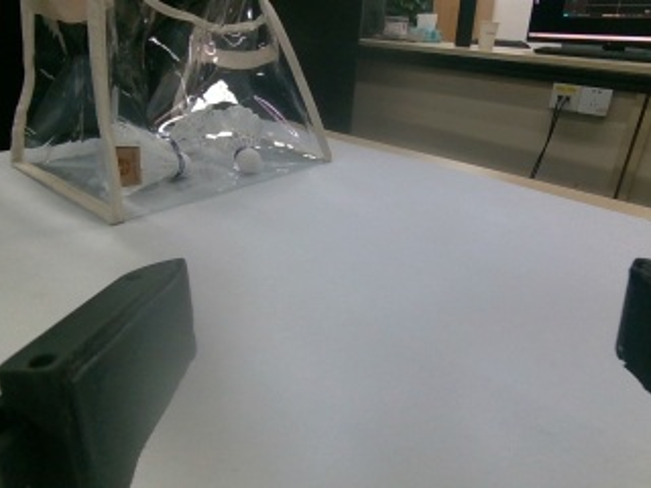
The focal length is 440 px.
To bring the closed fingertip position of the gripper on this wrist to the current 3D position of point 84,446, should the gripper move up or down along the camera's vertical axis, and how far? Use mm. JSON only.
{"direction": "down", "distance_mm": 17}

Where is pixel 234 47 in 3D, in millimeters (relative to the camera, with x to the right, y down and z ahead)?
(-85, -187, 429)

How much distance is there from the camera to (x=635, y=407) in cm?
18.8

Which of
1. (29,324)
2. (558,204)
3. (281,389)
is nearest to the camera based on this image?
(281,389)

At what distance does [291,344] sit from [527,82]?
1.401 meters

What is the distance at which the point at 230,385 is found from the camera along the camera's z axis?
207 millimetres

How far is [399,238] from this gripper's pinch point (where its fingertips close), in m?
0.230

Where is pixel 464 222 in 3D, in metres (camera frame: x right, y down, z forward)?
(0.119, -0.018, 0.367)

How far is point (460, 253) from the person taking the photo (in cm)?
31.8

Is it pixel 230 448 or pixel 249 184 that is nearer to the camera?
pixel 230 448

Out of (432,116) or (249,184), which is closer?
(249,184)

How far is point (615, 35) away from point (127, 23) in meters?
1.612

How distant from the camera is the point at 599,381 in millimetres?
203

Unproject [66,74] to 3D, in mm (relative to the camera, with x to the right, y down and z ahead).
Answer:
(-219, -144, 393)

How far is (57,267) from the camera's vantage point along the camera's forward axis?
29.8cm

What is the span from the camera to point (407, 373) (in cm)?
21.1

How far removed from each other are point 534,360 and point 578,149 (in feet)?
4.361

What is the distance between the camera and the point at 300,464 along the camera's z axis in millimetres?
169

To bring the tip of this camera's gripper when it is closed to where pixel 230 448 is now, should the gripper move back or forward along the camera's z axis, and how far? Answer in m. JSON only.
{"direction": "forward", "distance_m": 0.066}

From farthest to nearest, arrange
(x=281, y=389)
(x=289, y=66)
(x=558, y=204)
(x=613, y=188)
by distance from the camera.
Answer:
(x=613, y=188)
(x=289, y=66)
(x=558, y=204)
(x=281, y=389)

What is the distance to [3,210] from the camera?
37.5 cm

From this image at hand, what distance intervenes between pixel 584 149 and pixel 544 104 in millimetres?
188

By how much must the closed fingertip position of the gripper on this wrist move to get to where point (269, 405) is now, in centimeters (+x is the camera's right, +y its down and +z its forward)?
(-4.3, 6.2, 8.5)

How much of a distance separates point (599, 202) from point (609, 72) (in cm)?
96.2

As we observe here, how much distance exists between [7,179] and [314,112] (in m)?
0.304

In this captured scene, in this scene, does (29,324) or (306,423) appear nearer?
(306,423)

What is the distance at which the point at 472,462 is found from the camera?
0.167 m
